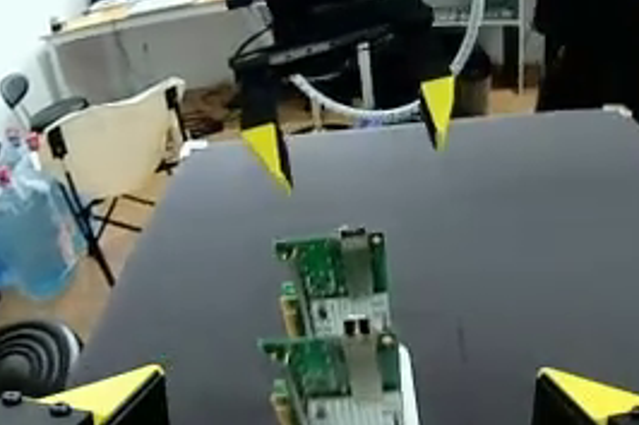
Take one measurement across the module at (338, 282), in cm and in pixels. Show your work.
True span ~ 5.8 cm
Edge pixels: (292, 287), (388, 277)
Span in the image = sqrt((388 - 292)**2 + (287 - 277)**2) = 97 px
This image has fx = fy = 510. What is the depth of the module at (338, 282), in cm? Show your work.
Distance from the camera = focal length * true span / span in the image = 510 * 5.8 / 97 = 30.5 cm
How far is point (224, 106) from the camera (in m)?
3.058
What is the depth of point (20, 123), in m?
2.205
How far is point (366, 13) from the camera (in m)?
0.315
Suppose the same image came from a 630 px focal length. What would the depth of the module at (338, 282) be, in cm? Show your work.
Distance from the camera = focal length * true span / span in the image = 630 * 5.8 / 97 = 37.7 cm
